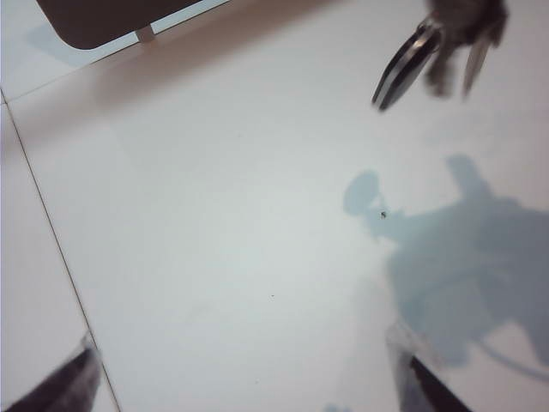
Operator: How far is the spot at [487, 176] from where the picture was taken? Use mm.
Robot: 321mm
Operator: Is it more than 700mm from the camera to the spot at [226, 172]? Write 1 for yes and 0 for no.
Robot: 0
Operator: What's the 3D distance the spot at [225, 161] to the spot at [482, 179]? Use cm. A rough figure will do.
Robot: 23cm
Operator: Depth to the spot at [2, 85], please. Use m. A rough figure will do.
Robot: 0.53m
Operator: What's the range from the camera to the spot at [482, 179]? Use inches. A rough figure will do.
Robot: 13in
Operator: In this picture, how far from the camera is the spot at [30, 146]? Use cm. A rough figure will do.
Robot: 43cm
